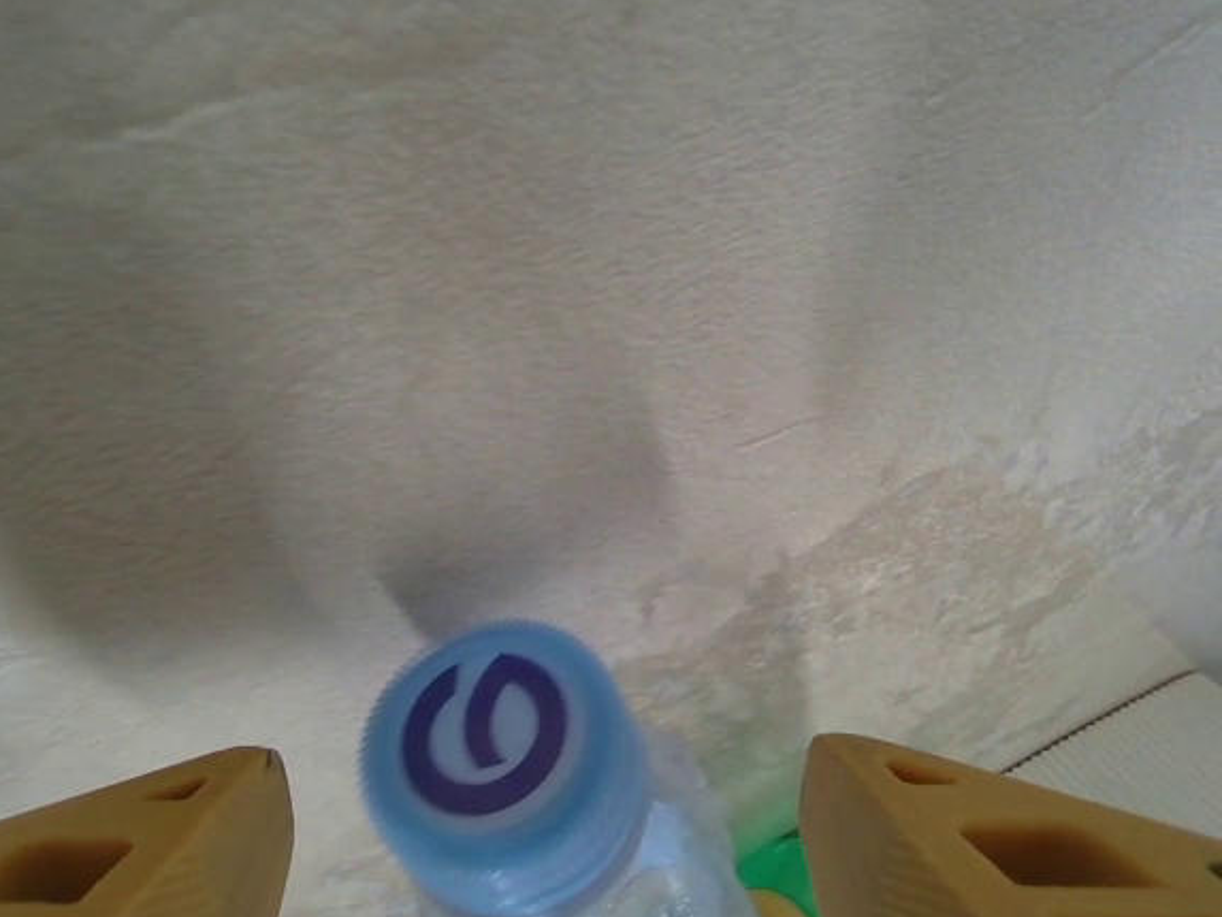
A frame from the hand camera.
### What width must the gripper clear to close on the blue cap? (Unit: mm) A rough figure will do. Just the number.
30

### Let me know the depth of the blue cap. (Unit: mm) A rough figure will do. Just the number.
90

